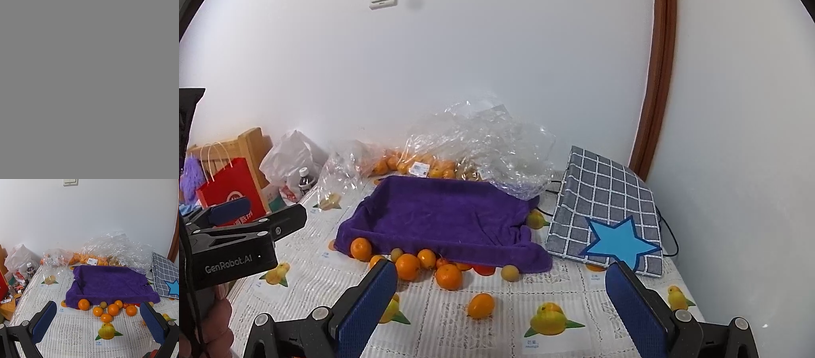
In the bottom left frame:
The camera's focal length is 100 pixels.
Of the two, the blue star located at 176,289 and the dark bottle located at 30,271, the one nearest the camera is the blue star.
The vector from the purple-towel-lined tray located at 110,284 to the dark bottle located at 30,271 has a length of forty-six centimetres.
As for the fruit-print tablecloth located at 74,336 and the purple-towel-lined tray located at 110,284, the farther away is the purple-towel-lined tray.
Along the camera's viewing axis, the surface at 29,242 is sixty-three centimetres out.
